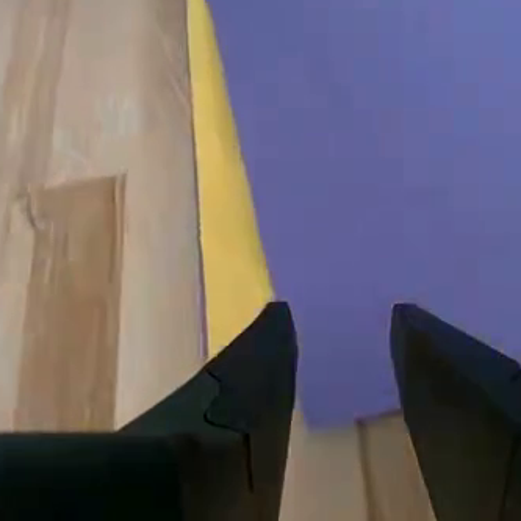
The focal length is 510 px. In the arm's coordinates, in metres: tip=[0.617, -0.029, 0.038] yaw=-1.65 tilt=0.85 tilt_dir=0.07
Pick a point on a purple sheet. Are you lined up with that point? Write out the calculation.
Purple sheet: at (509, 144)
Where the gripper would land if it went straight down: (361, 362)
Gap right in the image: about 0.048 m
Gap up in the image: about 0.063 m
Image right, in the arm's axes = (cos(yaw), sin(yaw)) = (cos(-1.65), sin(-1.65)) = (-0.079, -0.997)
Image up, in the arm's axes = (-sin(yaw), cos(yaw)) = (0.997, -0.079)
Move = gap right * image right + gap up * image up = 0.048 * (-0.079, -0.997) + 0.063 * (0.997, -0.079) = (0.059, -0.053) m
New position = tip + move = (0.617, -0.029) + (0.059, -0.053) = (0.676, -0.082) m
Length of the move = sqrt(0.059^2 + (-0.053)^2) = 0.079 m
Lined up (within 0.02 m)? 0.079 >= 0.02, so no
